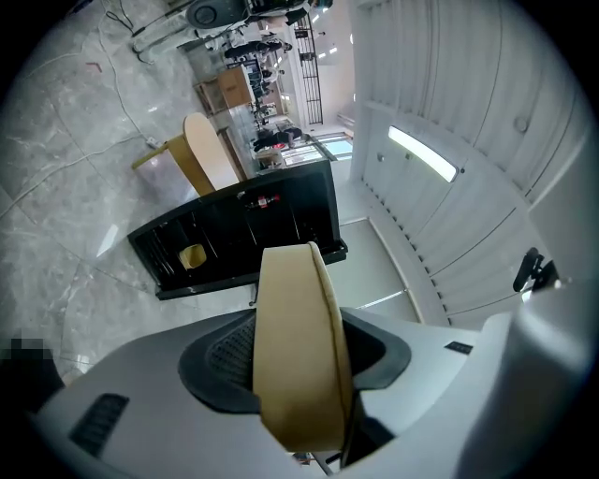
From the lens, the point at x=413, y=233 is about 1.85 m away.
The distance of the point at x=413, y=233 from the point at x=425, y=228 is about 0.28 m.
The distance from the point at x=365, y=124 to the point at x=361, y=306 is 2.91 m.
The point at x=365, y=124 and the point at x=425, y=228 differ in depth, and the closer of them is the point at x=425, y=228.
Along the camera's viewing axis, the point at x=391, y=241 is 2.09 m out.
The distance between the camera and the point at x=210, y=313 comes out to 0.91 m.
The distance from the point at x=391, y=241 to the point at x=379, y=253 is 0.28 m.
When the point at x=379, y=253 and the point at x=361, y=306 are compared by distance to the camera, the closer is the point at x=361, y=306.
